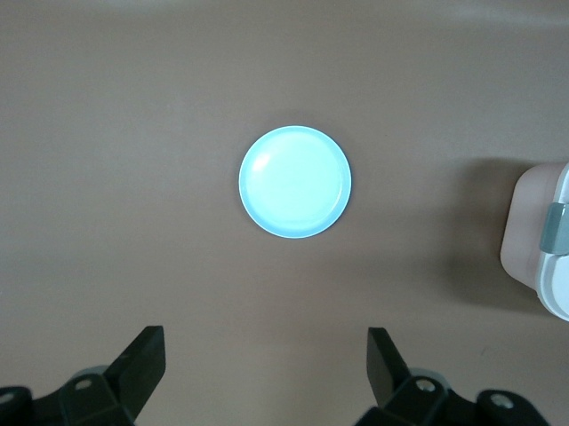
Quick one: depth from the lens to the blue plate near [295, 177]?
22.9 in
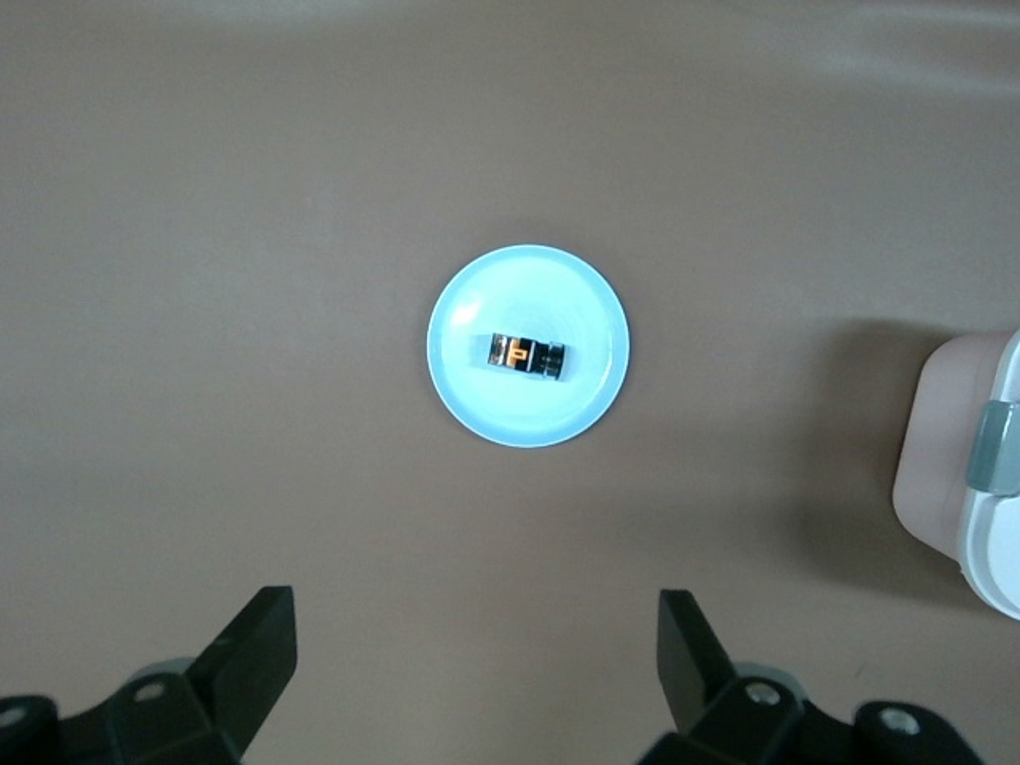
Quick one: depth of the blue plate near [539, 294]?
22.7 in
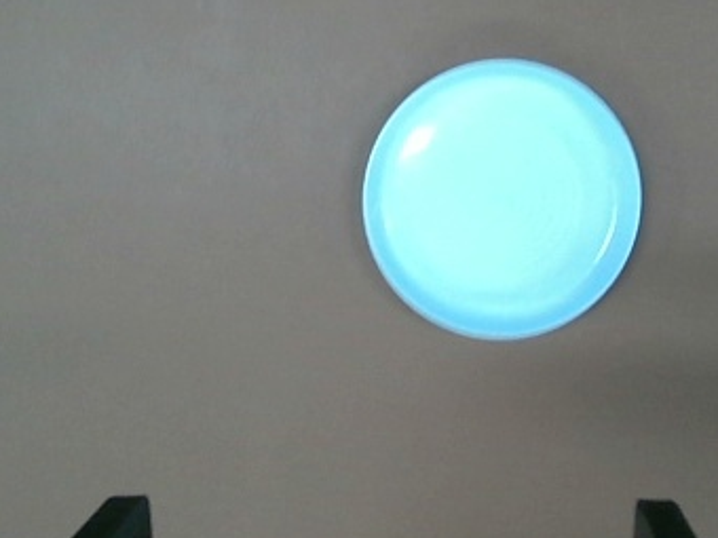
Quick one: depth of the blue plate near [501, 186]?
22.1 in
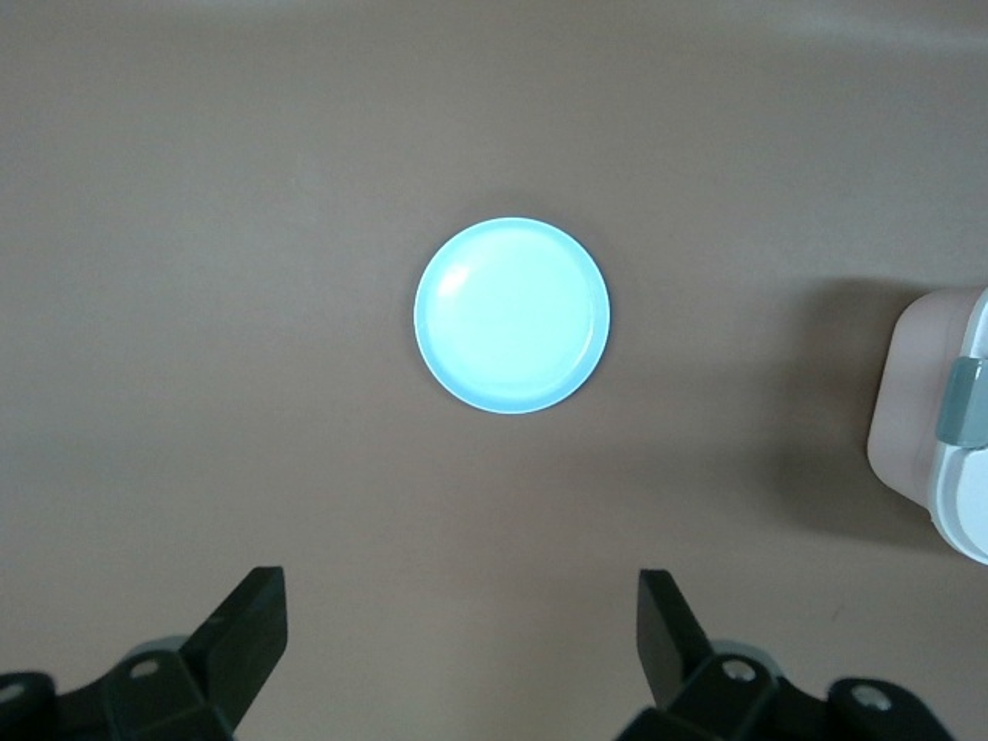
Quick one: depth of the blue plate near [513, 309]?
22.9 in
